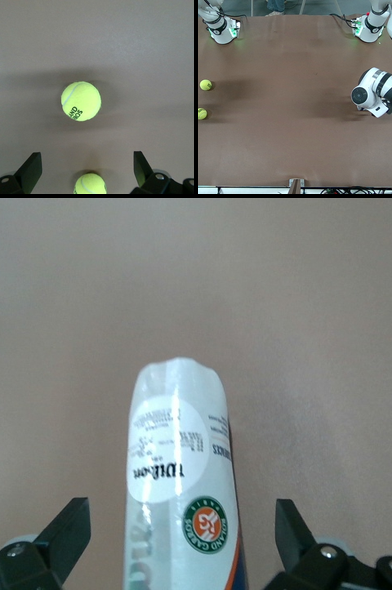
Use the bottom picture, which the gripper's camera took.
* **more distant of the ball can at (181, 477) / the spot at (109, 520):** the spot at (109, 520)
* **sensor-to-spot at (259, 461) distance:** 24.4 centimetres
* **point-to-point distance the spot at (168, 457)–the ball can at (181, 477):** 1.2 centimetres
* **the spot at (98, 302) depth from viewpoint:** 38.4 centimetres
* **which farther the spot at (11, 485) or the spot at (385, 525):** the spot at (11, 485)
